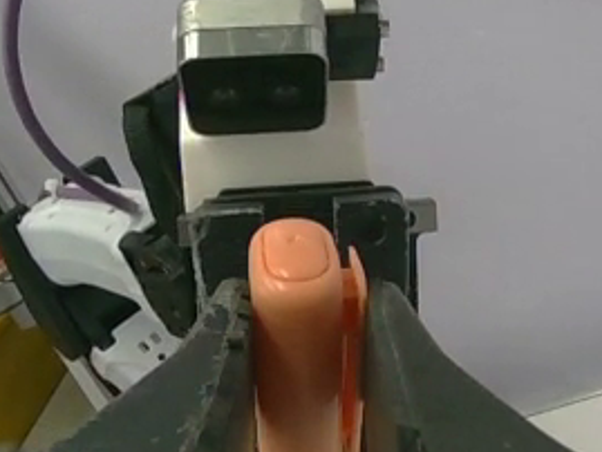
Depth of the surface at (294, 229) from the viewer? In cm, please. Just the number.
14

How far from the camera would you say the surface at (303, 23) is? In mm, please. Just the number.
240

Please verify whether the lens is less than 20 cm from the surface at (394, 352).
Yes.

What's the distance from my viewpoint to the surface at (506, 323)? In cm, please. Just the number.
89

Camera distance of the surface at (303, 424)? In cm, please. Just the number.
14

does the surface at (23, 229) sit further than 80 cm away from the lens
No.

